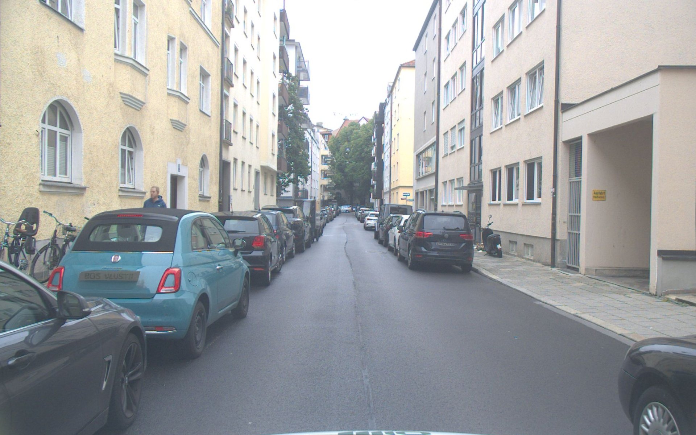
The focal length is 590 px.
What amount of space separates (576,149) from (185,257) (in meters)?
12.7

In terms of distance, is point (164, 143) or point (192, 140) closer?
point (164, 143)

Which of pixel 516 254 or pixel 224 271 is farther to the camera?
pixel 516 254

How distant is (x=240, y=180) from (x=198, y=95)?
32.2 ft

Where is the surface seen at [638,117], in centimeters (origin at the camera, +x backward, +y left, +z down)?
(-1188, -578, -187)

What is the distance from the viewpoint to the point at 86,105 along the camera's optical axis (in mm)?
12651

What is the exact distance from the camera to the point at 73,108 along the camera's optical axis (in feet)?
39.7

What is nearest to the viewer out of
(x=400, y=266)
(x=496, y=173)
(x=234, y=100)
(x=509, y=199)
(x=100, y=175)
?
(x=100, y=175)

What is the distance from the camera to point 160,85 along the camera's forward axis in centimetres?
1778

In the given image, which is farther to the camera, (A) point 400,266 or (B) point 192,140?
(B) point 192,140

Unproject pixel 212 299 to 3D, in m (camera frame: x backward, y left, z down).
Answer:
(-6.40, 1.55, 0.89)

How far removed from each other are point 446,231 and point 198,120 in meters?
11.3

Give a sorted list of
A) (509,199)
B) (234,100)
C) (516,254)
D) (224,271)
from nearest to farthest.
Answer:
(224,271) → (516,254) → (509,199) → (234,100)

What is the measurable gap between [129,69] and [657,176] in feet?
40.5

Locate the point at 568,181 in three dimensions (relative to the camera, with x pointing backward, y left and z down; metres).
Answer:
(-15.95, -5.84, -0.84)

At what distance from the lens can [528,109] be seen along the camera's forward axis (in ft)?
63.1

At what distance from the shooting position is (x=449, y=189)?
1306 inches

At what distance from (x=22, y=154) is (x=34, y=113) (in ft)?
2.77

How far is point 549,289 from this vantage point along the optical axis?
40.5 feet

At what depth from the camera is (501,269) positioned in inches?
634

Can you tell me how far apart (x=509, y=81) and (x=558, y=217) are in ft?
23.0

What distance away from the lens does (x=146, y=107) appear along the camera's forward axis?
653 inches

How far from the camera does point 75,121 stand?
488 inches
